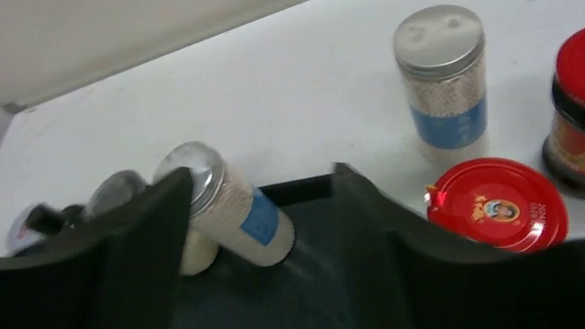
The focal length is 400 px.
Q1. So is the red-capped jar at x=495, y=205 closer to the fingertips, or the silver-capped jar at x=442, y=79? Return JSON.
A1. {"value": "red-capped jar"}

